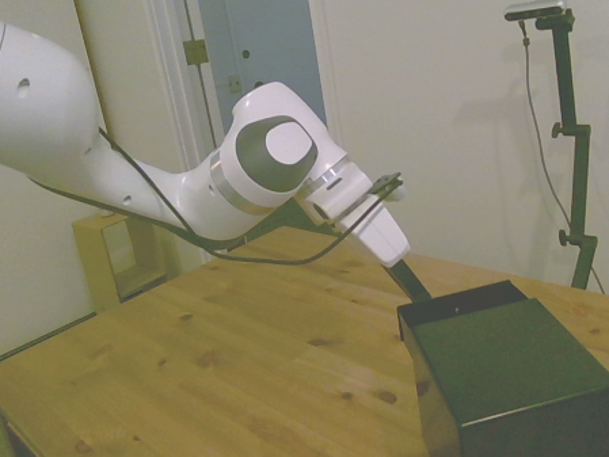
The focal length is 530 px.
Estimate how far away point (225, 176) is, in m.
0.555
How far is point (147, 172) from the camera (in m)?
0.579
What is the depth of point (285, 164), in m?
0.554
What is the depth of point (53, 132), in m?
0.421
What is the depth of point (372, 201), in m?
0.593
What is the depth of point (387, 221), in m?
0.586
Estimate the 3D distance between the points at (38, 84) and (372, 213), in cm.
33.3
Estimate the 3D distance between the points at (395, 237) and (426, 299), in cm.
13.9
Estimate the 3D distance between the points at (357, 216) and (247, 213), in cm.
11.9
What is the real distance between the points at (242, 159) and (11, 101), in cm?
20.5
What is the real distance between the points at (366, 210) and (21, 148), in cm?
32.6
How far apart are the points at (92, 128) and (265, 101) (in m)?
0.205
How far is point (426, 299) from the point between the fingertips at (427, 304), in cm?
1.3
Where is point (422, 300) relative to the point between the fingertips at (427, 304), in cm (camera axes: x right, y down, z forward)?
-0.8, -0.8, -1.0
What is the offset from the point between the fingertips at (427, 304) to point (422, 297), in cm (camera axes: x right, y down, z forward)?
-0.8, -1.1, -1.1
